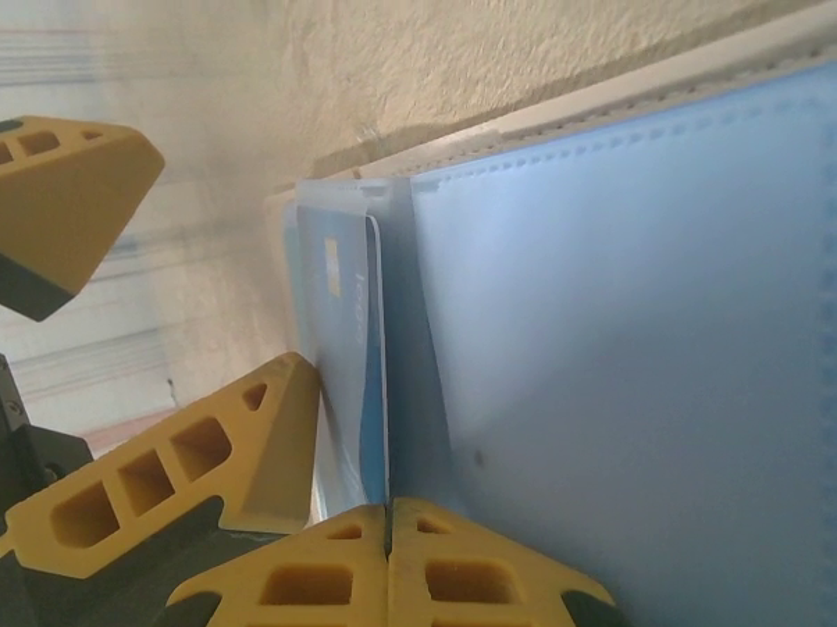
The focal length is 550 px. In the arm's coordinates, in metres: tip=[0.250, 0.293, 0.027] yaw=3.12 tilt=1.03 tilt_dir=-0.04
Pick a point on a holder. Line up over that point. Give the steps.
Holder: pixel (615, 348)
Where the gripper would land: (451, 501)
Offset right in the picture: about 0.027 m
Offset up in the picture: about 0.044 m
Picture right, in the arm's axes = (cos(yaw), sin(yaw)) = (cos(3.12), sin(3.12)) = (-1.000, 0.022)
Picture up, in the arm's axes = (-sin(yaw), cos(yaw)) = (-0.022, -1.000)
Move = offset right * picture right + offset up * picture up = 0.027 * (-1.000, 0.022) + 0.044 * (-0.022, -1.000) = (-0.028, -0.043) m
Goal = tip + move = (0.250, 0.293) + (-0.028, -0.043) = (0.222, 0.250) m
Length of the move = sqrt((-0.028)^2 + (-0.043)^2) = 0.051 m
Lined up already (within 0.02 m)? 0.051 >= 0.02, so no
